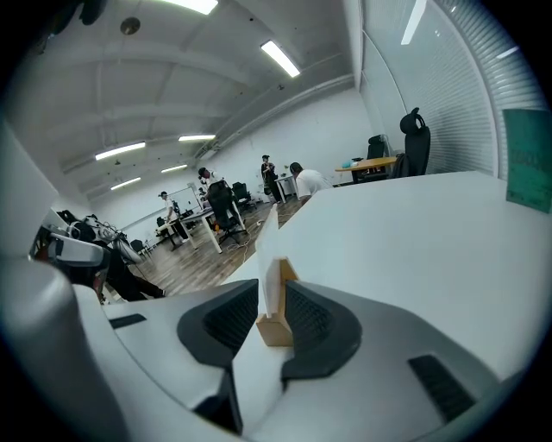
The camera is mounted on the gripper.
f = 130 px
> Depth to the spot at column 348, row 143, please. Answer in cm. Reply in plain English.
Looking through the camera, the spot at column 348, row 143 is about 308 centimeters away.
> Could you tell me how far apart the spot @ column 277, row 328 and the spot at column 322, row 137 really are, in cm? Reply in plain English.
The direct distance between the spot @ column 277, row 328 and the spot at column 322, row 137 works out to 437 centimeters.
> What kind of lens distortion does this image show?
Wide-angle fisheye distortion
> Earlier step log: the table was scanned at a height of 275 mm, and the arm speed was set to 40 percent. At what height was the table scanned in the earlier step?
The table was scanned at a height of 275 mm.
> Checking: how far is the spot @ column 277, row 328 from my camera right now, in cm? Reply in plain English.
The image puts the spot @ column 277, row 328 at a depth of 10 centimeters.
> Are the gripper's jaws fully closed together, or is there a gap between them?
There is a gap between them
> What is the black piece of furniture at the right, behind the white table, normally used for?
It is a chair, normally used for sitting on.
